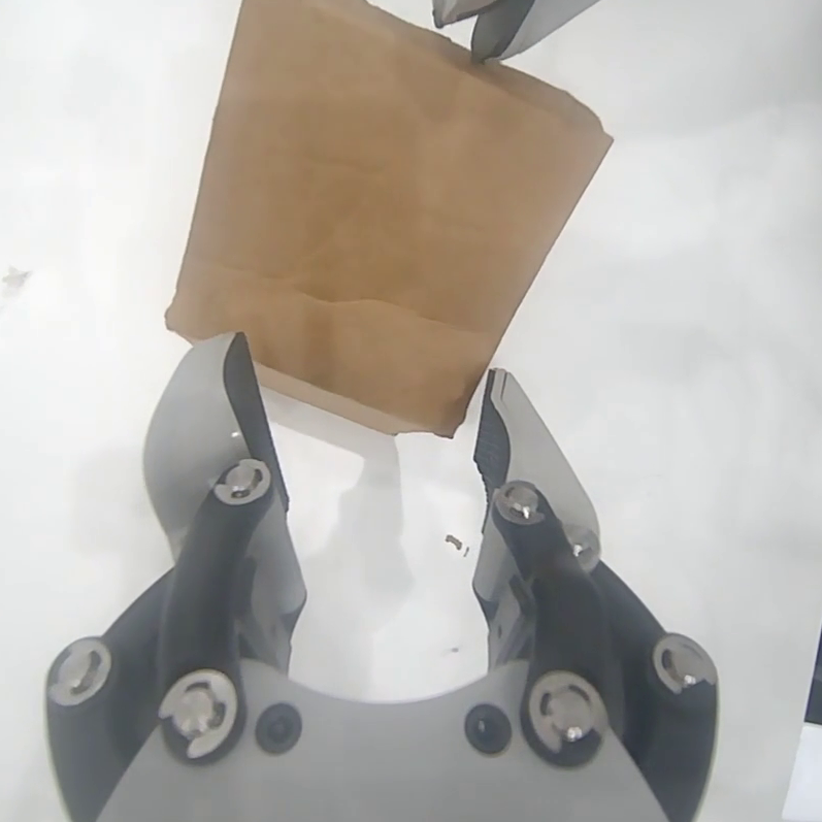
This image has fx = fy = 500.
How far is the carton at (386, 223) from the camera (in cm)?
11.7
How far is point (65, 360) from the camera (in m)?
0.19
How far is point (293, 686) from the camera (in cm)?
6.2
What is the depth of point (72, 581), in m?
0.18
